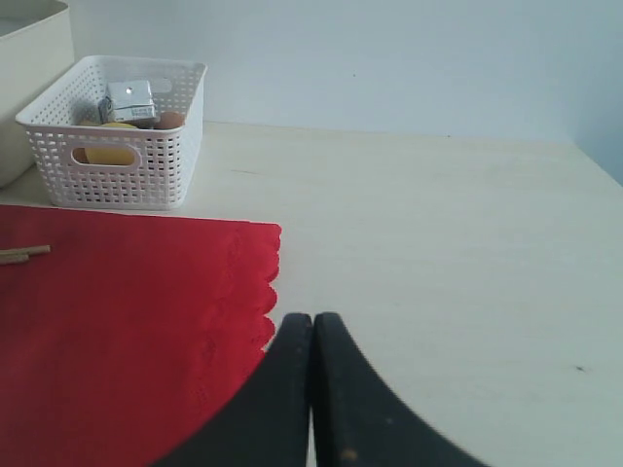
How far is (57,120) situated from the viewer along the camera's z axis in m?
0.505

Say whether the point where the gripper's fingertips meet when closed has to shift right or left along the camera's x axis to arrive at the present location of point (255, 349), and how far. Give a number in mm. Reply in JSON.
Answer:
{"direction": "left", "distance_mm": 39}

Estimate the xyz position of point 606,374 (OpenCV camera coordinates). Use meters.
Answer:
(0.216, 0.116, 0.351)

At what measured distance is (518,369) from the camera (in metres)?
0.349

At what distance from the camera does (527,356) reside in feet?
1.180

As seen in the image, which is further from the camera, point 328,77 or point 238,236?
point 328,77

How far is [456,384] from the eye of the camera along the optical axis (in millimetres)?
334

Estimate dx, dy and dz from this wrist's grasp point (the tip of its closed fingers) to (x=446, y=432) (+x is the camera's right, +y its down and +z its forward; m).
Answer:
(0.084, 0.102, 0.182)

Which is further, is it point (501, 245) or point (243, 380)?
point (501, 245)

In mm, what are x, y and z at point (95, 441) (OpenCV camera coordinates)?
(-120, 128, 273)

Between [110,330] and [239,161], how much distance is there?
29.2 centimetres

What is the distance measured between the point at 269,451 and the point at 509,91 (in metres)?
0.685

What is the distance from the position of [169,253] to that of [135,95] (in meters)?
0.211

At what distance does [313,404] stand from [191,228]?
353 mm

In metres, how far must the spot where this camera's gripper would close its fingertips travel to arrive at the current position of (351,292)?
0.287

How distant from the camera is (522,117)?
679 millimetres

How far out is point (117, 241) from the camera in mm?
417

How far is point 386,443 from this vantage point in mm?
66

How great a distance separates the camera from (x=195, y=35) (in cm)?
61.5

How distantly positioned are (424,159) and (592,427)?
0.382 metres

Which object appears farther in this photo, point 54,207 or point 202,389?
point 54,207

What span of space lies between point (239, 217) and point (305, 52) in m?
0.265

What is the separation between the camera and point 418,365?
0.345 meters

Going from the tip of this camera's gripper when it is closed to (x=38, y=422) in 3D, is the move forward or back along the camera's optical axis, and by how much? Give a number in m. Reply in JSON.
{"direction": "forward", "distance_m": 0.159}

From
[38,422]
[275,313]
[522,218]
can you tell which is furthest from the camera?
[522,218]

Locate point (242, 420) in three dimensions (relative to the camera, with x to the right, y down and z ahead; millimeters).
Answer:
(-10, 31, 72)

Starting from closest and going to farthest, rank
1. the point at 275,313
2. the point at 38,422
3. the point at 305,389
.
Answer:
the point at 305,389
the point at 38,422
the point at 275,313
